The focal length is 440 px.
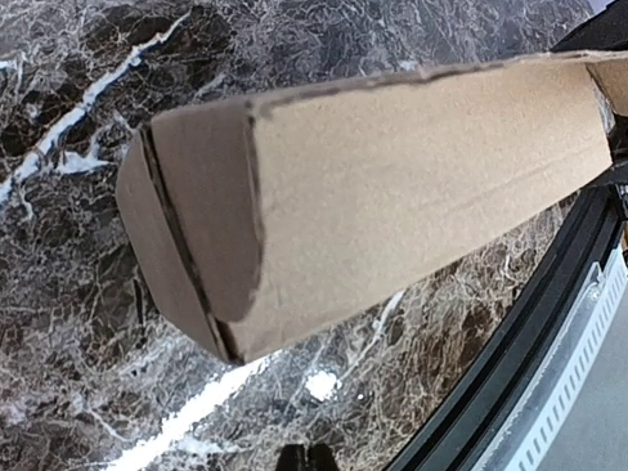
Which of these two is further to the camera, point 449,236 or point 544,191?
point 544,191

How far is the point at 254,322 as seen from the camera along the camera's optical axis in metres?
0.092

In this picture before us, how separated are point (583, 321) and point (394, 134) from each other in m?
0.315

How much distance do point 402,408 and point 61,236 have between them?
18.2cm

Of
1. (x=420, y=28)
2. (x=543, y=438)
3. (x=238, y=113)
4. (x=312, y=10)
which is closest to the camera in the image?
(x=238, y=113)

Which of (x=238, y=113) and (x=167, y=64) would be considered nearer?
(x=238, y=113)

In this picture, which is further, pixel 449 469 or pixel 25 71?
pixel 449 469

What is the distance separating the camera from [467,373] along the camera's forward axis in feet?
0.806

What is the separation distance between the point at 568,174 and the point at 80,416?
0.207 metres

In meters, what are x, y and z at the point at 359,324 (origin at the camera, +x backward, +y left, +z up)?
(-0.210, -0.022, -0.043)

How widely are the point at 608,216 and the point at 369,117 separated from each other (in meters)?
0.390

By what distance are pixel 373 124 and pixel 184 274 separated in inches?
2.32

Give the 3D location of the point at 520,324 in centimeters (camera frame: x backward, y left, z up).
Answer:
(-27.7, -14.2, -6.1)

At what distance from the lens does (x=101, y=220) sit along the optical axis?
0.155 m

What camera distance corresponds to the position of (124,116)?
0.163 meters

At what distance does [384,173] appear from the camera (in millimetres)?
108

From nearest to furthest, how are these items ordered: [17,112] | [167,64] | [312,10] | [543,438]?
[17,112]
[167,64]
[312,10]
[543,438]

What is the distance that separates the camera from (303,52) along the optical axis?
21.1cm

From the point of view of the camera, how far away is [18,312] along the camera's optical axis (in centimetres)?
13.5

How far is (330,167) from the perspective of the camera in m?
0.100

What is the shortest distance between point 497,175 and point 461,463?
19.5cm

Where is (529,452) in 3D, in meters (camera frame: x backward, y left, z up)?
(-0.271, -0.158, -0.159)

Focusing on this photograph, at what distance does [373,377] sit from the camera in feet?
0.691
